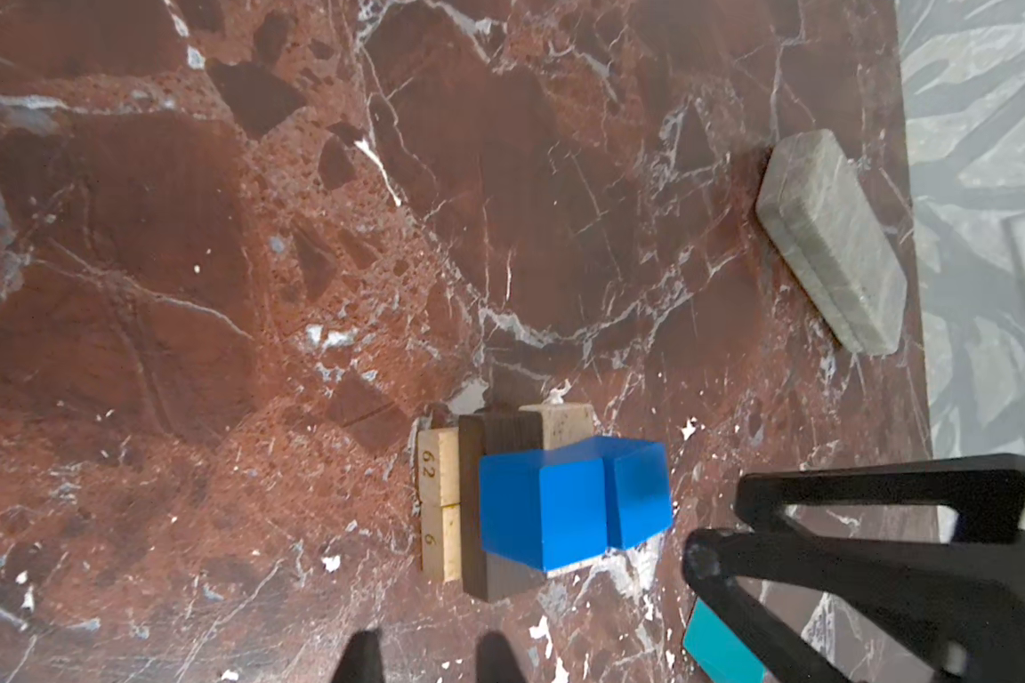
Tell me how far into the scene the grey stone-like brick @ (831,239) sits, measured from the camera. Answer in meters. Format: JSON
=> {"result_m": 0.384}
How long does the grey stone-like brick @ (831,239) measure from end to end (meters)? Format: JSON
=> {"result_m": 0.172}
